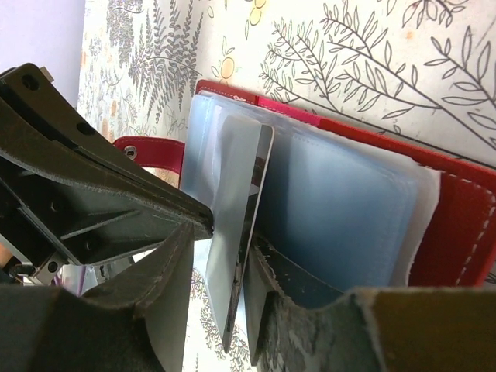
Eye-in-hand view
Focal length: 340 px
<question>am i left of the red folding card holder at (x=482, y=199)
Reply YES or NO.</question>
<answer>YES</answer>
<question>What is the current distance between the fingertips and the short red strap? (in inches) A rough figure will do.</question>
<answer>3 in</answer>
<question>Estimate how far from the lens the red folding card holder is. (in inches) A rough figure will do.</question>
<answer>3 in</answer>
